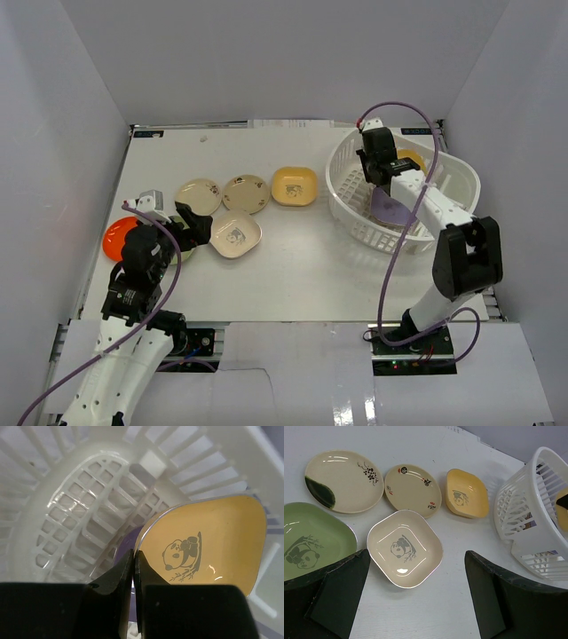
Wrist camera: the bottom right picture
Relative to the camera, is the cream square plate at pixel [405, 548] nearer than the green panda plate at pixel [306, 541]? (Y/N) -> N
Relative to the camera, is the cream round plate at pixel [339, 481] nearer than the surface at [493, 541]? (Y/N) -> Y
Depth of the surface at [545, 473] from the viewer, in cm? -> Maybe 56.2 cm.
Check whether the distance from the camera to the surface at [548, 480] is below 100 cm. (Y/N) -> Y
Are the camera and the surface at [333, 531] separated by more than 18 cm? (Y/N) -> Y
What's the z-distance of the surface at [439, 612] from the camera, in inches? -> About 14.5 in from the camera.
